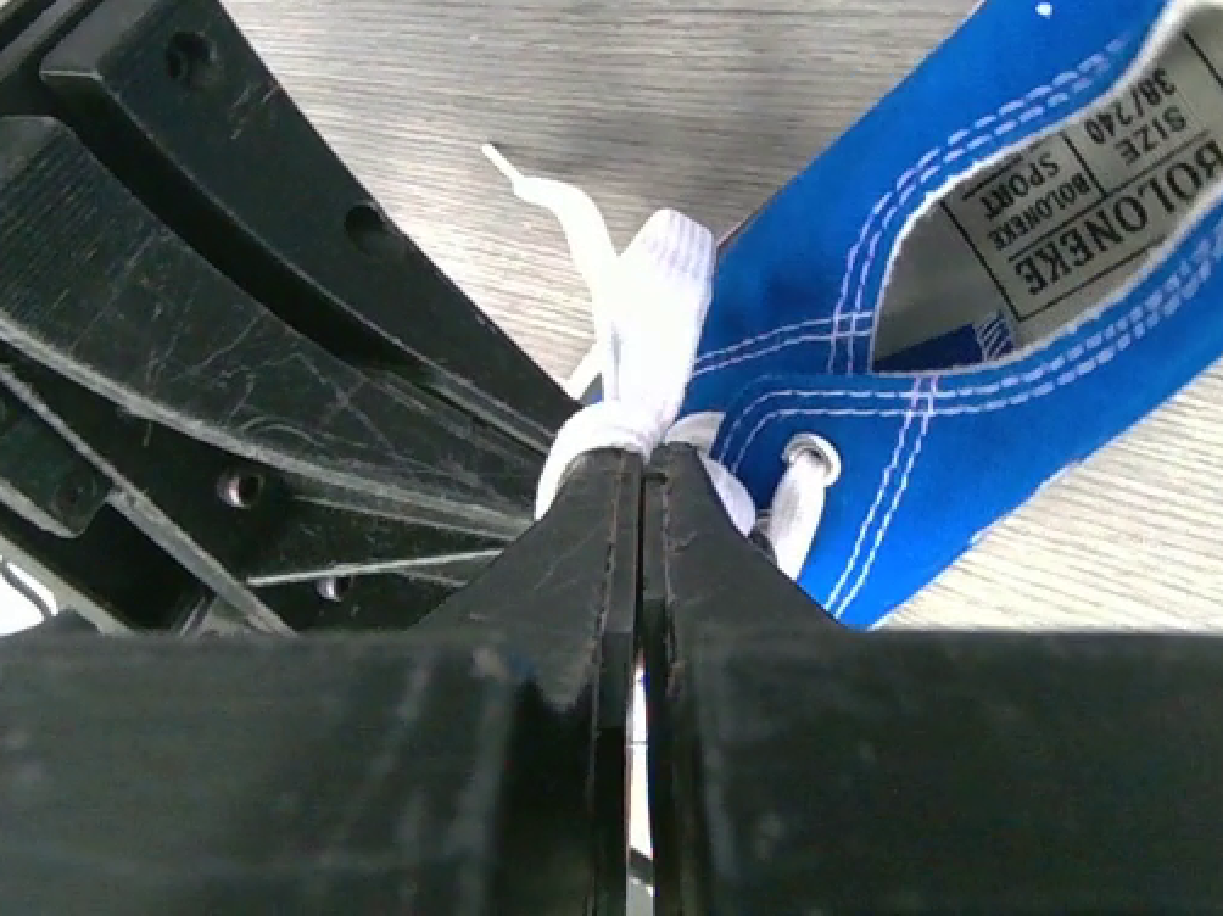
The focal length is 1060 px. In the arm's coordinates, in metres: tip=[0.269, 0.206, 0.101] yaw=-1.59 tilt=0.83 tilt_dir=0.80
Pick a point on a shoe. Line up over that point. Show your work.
Shoe: at (1194, 118)
Where the gripper would land: (745, 398)
Error right in the image ≈ 0.049 m
Error up in the image ≈ 0.044 m
Image right, in the arm's axes = (cos(yaw), sin(yaw)) = (cos(-1.59), sin(-1.59)) = (-0.019, -1.000)
Image up, in the arm's axes = (-sin(yaw), cos(yaw)) = (1.000, -0.019)
Move = error right × image right + error up × image up = 0.049 × (-0.019, -1.000) + 0.044 × (1.000, -0.019) = (0.043, -0.050) m
New position = tip + move = (0.269, 0.206) + (0.043, -0.050) = (0.312, 0.156) m
Length of the move = √(0.043² + (-0.050)²) = 0.066 m
Lined up before moving (within 0.02 m)? 0.066 ≥ 0.02, so no
